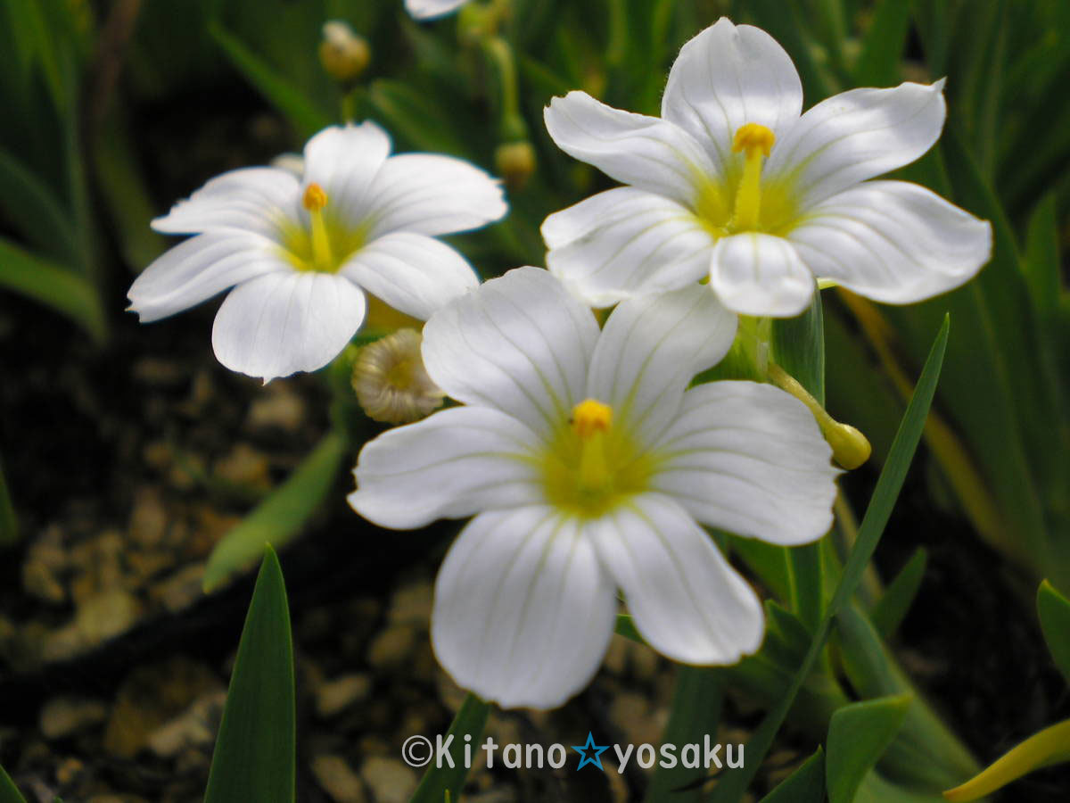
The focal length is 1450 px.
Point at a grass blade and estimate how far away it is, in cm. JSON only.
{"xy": [277, 513], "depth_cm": 9.0}
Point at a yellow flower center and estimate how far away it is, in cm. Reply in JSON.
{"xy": [593, 462], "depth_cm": 6.2}
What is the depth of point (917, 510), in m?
0.097
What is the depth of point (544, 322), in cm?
6.3
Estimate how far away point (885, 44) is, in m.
0.087
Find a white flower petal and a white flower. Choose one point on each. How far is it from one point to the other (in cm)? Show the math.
White flower petal: at (523, 608), depth ≈ 5.7 cm
White flower: at (593, 482), depth ≈ 6.3 cm
Difference in the image plane ≈ 0.6 cm
Depth difference = 6.3 - 5.7 = 0.6 cm
Straight-line distance = √(difference in the image plane² + depth difference²) = √(0.6² + 0.6²) = 0.8 cm
